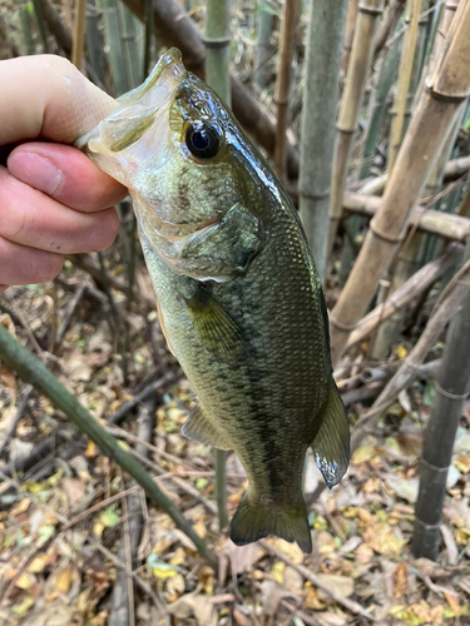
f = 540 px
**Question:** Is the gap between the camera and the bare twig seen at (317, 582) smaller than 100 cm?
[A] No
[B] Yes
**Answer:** [B]

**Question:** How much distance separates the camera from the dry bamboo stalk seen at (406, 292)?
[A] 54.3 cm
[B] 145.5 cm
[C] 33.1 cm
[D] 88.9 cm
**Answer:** [A]

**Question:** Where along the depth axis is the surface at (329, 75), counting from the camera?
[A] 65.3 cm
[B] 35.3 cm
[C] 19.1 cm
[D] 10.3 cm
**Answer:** [B]

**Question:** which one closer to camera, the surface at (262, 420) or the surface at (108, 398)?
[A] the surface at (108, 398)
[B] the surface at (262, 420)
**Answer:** [B]

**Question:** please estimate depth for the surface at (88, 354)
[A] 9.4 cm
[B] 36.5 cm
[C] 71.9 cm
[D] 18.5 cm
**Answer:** [C]

